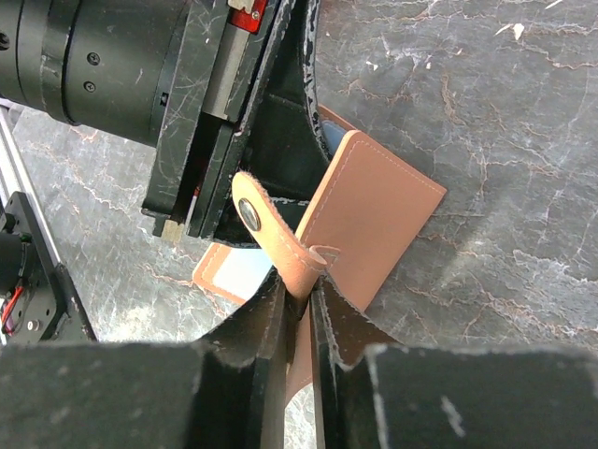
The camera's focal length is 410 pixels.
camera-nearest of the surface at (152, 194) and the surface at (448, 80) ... The surface at (152, 194).
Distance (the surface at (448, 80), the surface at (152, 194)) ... 153 millimeters.
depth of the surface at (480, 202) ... 180 millimeters.
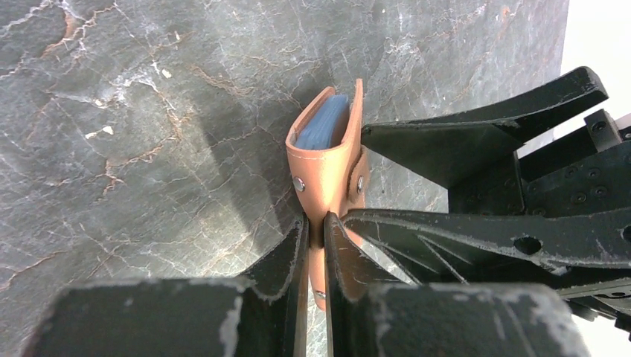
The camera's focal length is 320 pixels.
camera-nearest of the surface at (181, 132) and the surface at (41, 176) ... The surface at (41, 176).
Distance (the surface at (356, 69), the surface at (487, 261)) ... 133 millimeters.
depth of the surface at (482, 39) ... 313 millimeters.
